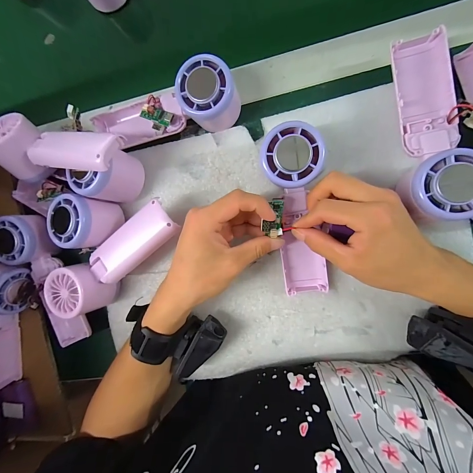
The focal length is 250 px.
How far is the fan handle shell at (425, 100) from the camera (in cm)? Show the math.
Edge pixels: (417, 38), (433, 154)
True size ~ 10.8 cm
Size in the image = sqrt((433 - 417)**2 + (154 - 38)**2) = 117 px
Distance = focal length * true size / size in the image = 250 * 10.8 / 117 = 23.1 cm
